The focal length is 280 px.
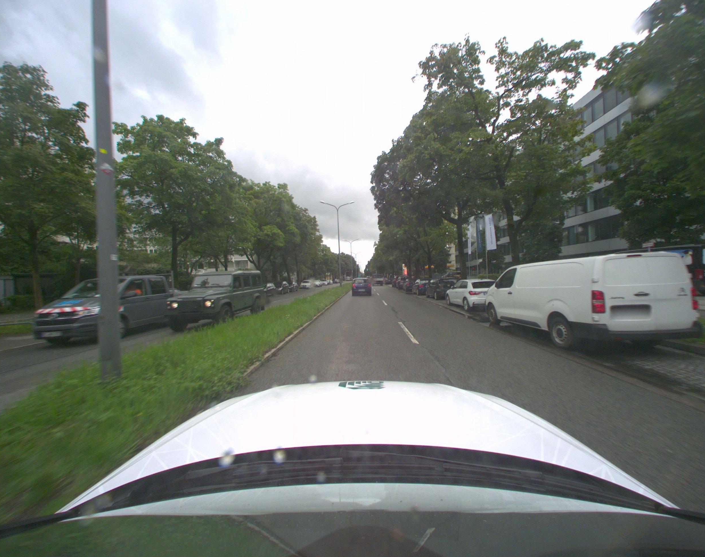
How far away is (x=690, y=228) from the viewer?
56.5 ft

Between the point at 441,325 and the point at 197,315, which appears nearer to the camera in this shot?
the point at 441,325

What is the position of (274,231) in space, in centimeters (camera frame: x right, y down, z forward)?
(-885, -528, 3145)

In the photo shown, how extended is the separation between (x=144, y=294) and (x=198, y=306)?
177 centimetres

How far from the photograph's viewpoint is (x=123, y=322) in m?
8.60

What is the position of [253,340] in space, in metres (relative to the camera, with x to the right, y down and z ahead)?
(-1.91, 1.17, 5.36)

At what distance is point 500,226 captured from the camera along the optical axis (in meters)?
44.1

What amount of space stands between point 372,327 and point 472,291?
17.9 feet

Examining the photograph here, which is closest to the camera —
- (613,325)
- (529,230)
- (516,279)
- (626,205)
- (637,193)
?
(613,325)

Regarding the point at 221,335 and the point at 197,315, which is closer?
the point at 221,335

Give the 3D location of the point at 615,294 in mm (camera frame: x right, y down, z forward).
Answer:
(4748, 278, 4903)

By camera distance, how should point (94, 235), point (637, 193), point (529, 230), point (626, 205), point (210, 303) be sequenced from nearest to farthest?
point (210, 303)
point (94, 235)
point (637, 193)
point (626, 205)
point (529, 230)

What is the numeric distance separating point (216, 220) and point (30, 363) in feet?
58.9

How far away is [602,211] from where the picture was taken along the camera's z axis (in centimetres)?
2826

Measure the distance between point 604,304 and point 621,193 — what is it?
74.0 feet

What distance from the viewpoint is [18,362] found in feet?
20.4

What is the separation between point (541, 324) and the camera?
6.46 metres

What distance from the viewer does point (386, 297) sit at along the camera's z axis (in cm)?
2112

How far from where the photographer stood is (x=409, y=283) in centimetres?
2925

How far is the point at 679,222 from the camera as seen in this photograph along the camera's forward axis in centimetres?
1904

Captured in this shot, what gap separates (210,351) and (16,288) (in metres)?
27.2

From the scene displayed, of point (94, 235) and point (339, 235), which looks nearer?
point (94, 235)

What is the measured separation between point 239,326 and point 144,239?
1998cm
